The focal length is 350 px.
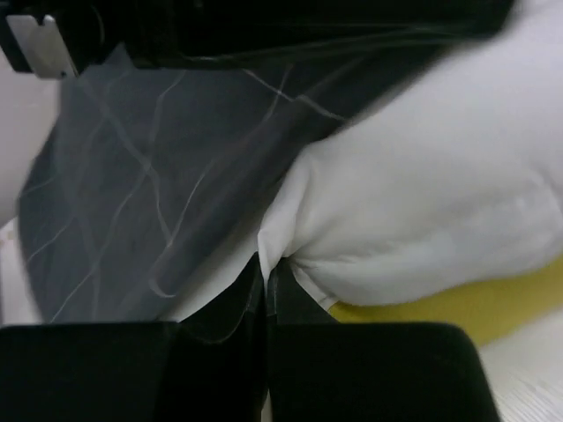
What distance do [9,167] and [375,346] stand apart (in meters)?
0.853

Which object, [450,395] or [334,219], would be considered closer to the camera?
[450,395]

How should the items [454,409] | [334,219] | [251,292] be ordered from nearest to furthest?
[454,409] → [251,292] → [334,219]

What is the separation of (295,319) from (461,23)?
82 mm

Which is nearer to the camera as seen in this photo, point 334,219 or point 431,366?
point 431,366

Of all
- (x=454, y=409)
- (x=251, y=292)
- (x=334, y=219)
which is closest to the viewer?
(x=454, y=409)

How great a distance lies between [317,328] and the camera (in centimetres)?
3.4

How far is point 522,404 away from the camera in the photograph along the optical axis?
0.160 meters

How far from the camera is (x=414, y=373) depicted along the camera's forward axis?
3.0cm

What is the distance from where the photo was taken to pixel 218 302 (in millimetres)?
90

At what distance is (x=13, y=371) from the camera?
3.1 centimetres

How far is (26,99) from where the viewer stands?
2.114ft

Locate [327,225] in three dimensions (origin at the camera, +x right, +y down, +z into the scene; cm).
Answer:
(1.8, 0.5, 13.3)

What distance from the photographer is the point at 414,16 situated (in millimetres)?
83

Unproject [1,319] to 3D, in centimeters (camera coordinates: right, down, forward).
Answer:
(-40.3, 15.6, 49.6)

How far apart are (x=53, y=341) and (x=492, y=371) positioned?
7.85 inches

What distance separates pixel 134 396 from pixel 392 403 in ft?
0.072

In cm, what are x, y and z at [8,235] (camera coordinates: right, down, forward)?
(-49.7, 4.5, 62.9)

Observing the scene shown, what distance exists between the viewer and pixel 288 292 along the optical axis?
9.6 cm

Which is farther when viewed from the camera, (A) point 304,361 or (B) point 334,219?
(B) point 334,219

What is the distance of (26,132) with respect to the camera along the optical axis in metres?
0.669

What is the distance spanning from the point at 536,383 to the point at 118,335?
0.658 feet
